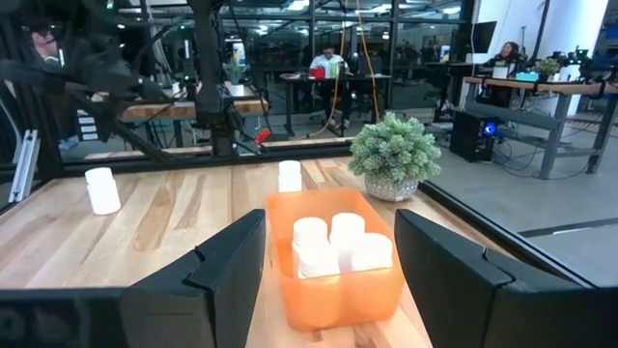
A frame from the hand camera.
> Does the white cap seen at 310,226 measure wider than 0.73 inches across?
yes
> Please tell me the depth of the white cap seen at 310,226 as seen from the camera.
34.0 centimetres
